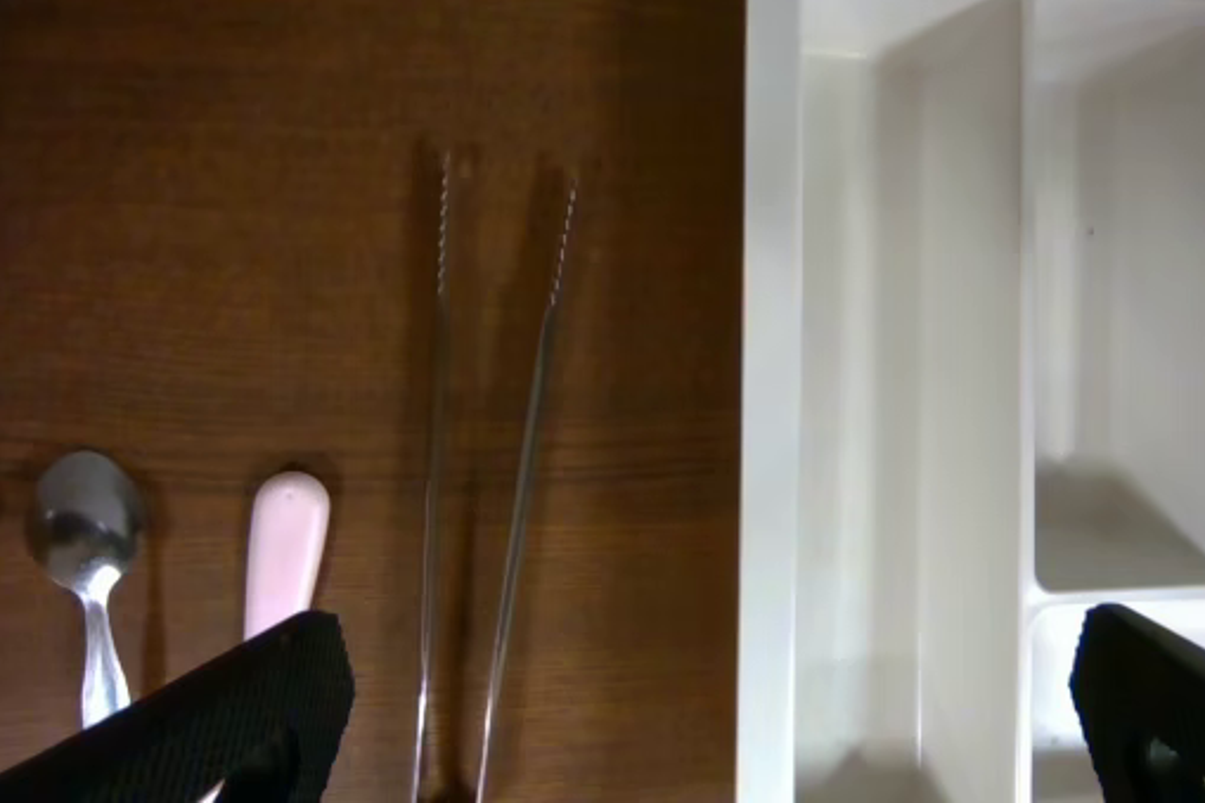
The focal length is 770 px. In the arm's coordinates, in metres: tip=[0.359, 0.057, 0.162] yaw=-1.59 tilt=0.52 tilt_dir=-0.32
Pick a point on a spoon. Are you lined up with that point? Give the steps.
Spoon: pixel (86, 519)
Going straight down, the gripper lands at: (626, 497)
Offset right in the picture ≈ -0.164 m
Offset up in the picture ≈ -0.006 m
Picture right, in the arm's axes = (cos(yaw), sin(yaw)) = (cos(-1.59), sin(-1.59)) = (-0.019, -1.000)
Picture up, in the arm's axes = (-sin(yaw), cos(yaw)) = (1.000, -0.019)
Move = offset right × picture right + offset up × picture up = -0.164 × (-0.019, -1.000) + (-0.006) × (1.000, -0.019) = (-0.003, 0.164) m
Goal = tip + move = (0.359, 0.057) + (-0.003, 0.164) = (0.356, 0.221) m
Length of the move = √((-0.003)² + 0.164²) = 0.164 m
Lined up (within 0.02 m)? 0.164 ≥ 0.02, so no
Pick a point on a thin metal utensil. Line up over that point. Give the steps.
Thin metal utensil: pixel (550, 316)
Going straight down, the gripper lands at: (626, 497)
Offset right in the picture ≈ -0.027 m
Offset up in the picture ≈ 0.060 m
Picture right, in the arm's axes = (cos(yaw), sin(yaw)) = (cos(-1.59), sin(-1.59)) = (-0.019, -1.000)
Picture up, in the arm's axes = (-sin(yaw), cos(yaw)) = (1.000, -0.019)
Move = offset right × picture right + offset up × picture up = -0.027 × (-0.019, -1.000) + 0.060 × (1.000, -0.019) = (0.061, 0.026) m
Goal = tip + move = (0.359, 0.057) + (0.061, 0.026) = (0.420, 0.083) m
Length of the move = √(0.061² + 0.026²) = 0.066 m
Lined up before the move (within 0.02 m)? 0.066 ≥ 0.02, so no
